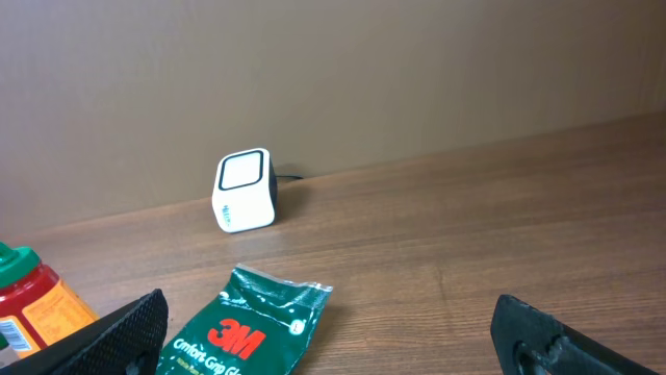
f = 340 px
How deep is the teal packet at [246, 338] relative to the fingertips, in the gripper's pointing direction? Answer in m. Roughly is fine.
About 0.15 m along the axis.

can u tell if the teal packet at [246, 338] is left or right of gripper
Hmm, left.

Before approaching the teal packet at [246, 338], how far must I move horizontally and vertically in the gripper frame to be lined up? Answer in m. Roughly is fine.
Move 0.08 m left and 0.18 m down.

